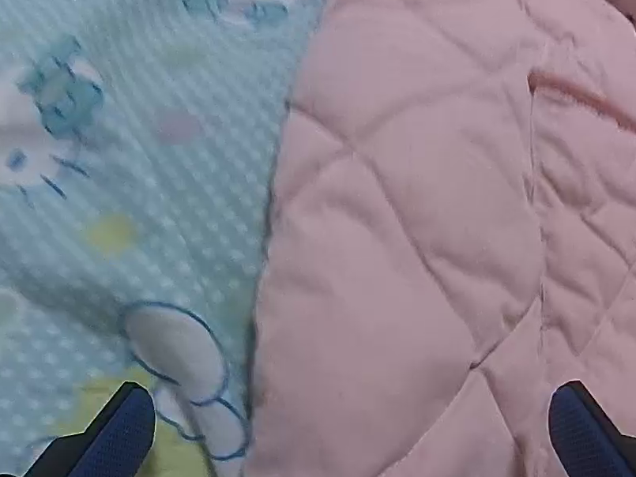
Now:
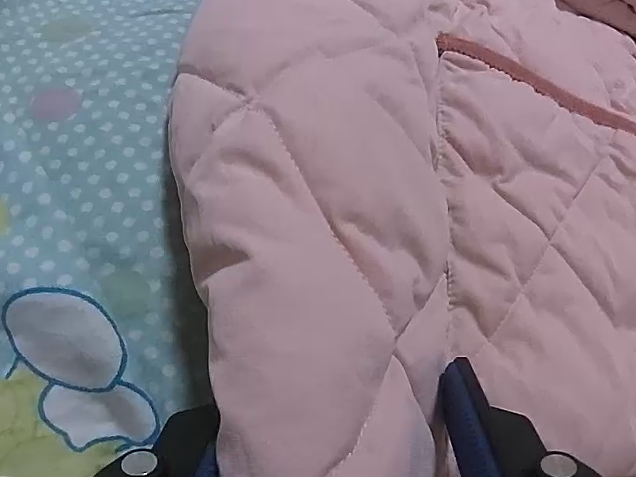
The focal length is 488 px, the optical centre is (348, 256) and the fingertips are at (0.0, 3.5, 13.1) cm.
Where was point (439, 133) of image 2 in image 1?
[534, 166]
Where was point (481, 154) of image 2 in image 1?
[571, 187]
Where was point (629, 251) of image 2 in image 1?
out of view
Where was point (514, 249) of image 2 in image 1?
[600, 276]
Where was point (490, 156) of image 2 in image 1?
[579, 189]
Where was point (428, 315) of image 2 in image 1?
[520, 335]
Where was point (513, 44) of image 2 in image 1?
[598, 79]
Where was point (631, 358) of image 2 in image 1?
out of view
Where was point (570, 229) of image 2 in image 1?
out of view
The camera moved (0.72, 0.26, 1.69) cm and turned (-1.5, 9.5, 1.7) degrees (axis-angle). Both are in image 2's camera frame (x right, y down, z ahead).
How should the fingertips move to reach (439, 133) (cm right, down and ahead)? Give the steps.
Match in image 1: (534, 166)
Lens distortion: large, but it mostly cancels out here
With the camera's turn undone = (534, 166) rotated by (1.5, -9.5, -1.7) degrees = (444, 153)
Disparity in y = 153 - 133 = 20 px
Pixels from centre = 153 - 256 = -103 px
Depth = (focal length · move down - pixels from centre · move ahead) / disparity = (488 · 0.26 - (-103) · 1.69) / 20 = (126.88 - (-174.07)) / 20 = 300.95 / 20 = 15.0 cm
Right of the camera ≈ 2.9 cm
Down from the camera ≈ -4.0 cm
Offset = (right, down, depth) - fingertips = (2.9, -4.0, 15.0) - (0.0, 3.5, 13.1) = (2.9, -7.5, 1.9) cm
Between the fingers? no
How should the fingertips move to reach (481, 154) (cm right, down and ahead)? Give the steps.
Match in image 1: (571, 187)
Lens distortion: large, but it mostly cancels out here
With the camera's turn undone = (571, 187) rotated by (1.5, -9.5, -1.7) degrees = (478, 173)
Disparity in y = 173 - 154 = 19 px
Pixels from centre = 173 - 256 = -83 px
Depth = (focal length · move down - pixels from centre · move ahead) / disparity = (488 · 0.26 - (-83) · 1.69) / 19 = (126.88 - (-140.27)) / 19 = 267.15 / 19 = 14.1 cm
Right of the camera ≈ 4.0 cm
Down from the camera ≈ -3.1 cm
Offset = (right, down, depth) - fingertips = (4.0, -3.1, 14.1) - (0.0, 3.5, 13.1) = (4.0, -6.6, 1.0) cm
Between the fingers? no
